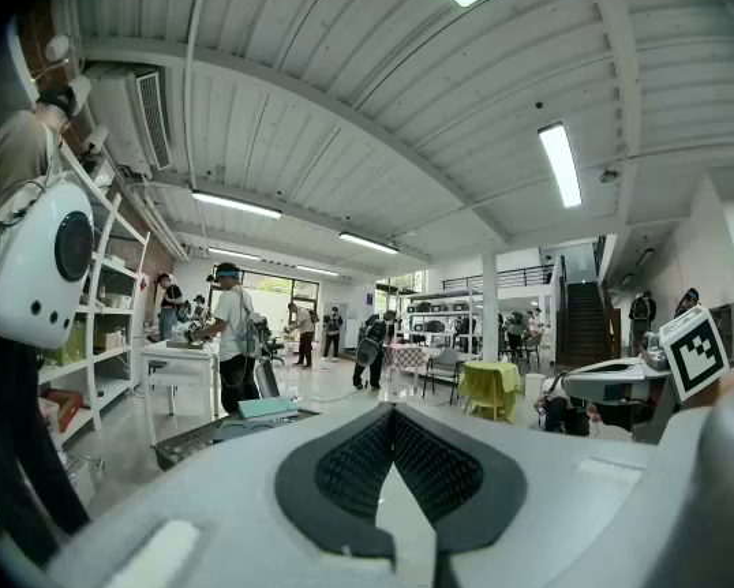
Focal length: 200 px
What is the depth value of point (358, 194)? 282.0 centimeters
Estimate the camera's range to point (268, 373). 158.6 centimeters
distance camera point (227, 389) 150.2 centimeters
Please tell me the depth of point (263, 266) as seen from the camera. 515.4 centimeters
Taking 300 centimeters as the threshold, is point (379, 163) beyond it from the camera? No
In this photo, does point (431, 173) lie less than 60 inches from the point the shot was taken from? No
